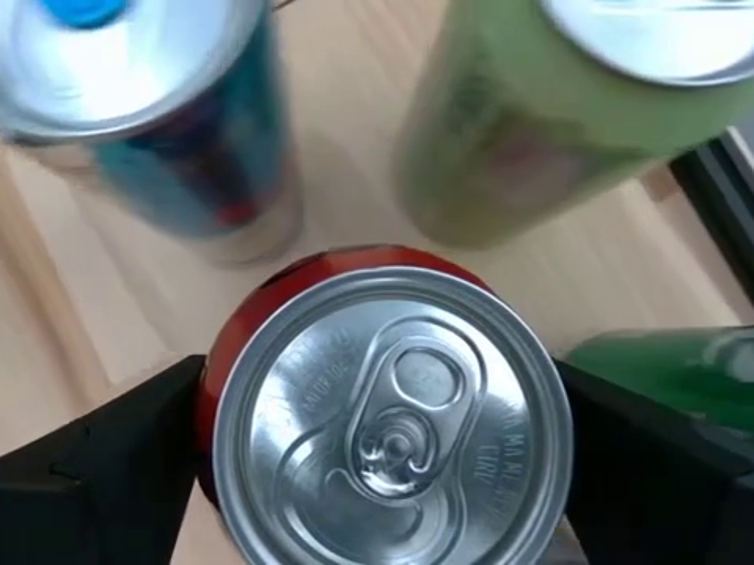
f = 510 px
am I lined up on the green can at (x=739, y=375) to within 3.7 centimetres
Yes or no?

No.

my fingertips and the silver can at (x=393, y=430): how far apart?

3.5 centimetres.

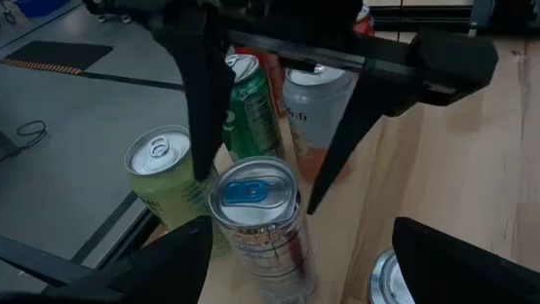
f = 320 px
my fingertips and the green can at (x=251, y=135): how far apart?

23.0 centimetres.

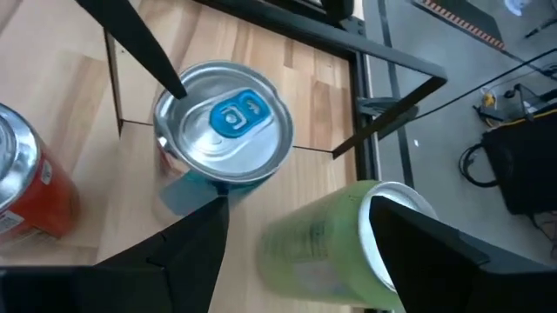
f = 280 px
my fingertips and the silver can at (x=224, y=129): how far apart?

4.3 centimetres.

